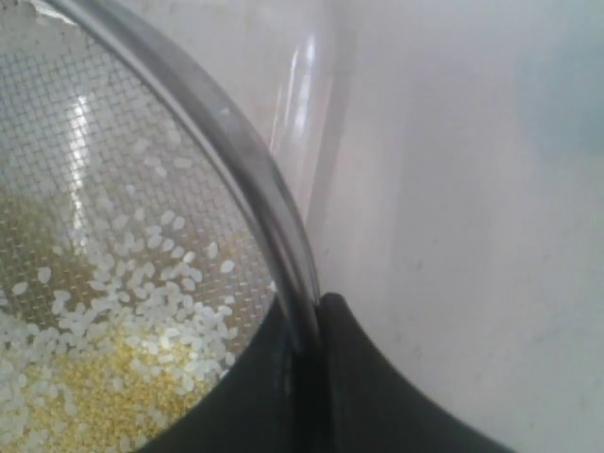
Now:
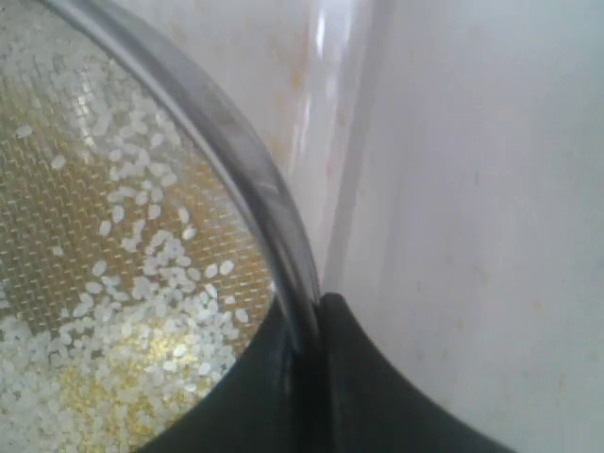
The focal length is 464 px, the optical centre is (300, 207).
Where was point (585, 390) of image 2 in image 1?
out of view
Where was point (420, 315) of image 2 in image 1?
hidden
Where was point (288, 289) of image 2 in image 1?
moved
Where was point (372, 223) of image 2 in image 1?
hidden
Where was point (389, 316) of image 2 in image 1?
hidden
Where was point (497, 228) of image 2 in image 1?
[454, 325]
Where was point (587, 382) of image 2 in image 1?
out of view
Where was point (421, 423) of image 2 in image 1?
on the gripper
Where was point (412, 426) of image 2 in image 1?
on the gripper
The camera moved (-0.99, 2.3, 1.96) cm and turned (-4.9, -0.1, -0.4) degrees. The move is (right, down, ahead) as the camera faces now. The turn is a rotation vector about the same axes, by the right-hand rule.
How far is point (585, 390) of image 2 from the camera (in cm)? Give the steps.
Same point in image 1: out of view, so can't triangulate
Depth ≈ 17.9 cm
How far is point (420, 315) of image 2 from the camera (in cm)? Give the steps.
Same point in image 1: hidden, so can't triangulate
Depth ≈ 17.9 cm
